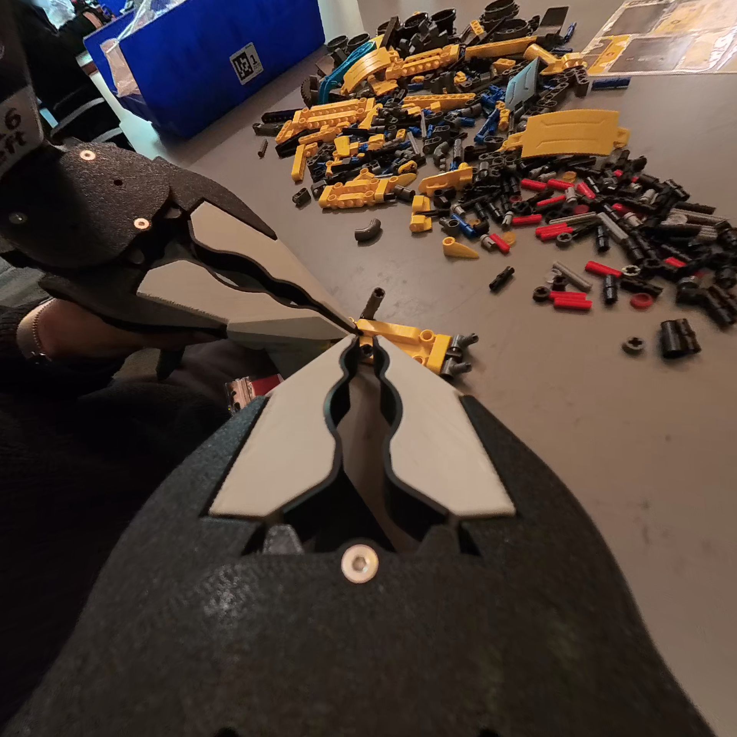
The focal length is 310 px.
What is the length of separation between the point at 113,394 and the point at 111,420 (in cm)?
2.9

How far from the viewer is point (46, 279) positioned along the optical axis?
0.130 metres

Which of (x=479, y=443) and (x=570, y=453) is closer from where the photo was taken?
(x=479, y=443)

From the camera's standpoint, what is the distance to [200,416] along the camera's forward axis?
242 mm

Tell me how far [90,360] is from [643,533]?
0.307 meters

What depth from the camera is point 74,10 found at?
5.445 feet

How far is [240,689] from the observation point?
40 mm

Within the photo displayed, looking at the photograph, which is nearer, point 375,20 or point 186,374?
point 186,374

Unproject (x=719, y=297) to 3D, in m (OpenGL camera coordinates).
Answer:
(0.153, 0.031, -0.135)

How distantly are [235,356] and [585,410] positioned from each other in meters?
0.207

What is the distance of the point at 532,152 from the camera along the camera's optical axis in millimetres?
204

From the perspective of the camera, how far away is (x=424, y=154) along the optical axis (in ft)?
0.847

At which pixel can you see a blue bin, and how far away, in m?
(207, 68), 0.394 m

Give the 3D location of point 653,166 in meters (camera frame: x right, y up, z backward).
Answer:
(0.171, 0.122, -0.186)

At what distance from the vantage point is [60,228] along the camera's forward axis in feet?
0.433

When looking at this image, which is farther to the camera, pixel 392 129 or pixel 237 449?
pixel 392 129

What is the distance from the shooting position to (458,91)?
0.284 m

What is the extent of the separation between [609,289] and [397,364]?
119 mm
